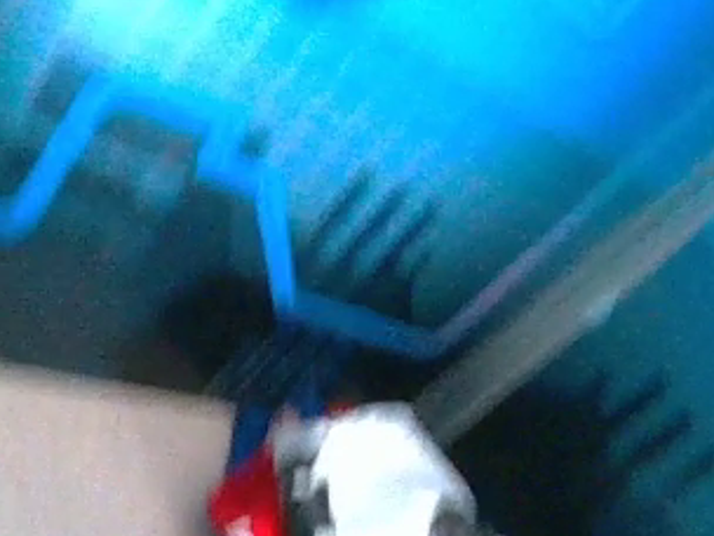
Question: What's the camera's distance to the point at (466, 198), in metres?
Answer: 0.804m from the camera.

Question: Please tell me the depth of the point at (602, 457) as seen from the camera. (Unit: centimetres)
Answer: Roughly 90.5cm from the viewpoint.

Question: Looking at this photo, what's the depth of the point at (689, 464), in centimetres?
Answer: I'd estimate 84.6cm.

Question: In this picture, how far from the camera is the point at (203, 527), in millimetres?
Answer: 752mm, roughly.

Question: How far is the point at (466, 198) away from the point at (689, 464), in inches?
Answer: Straight line: 12.6in.

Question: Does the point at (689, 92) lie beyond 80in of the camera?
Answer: no

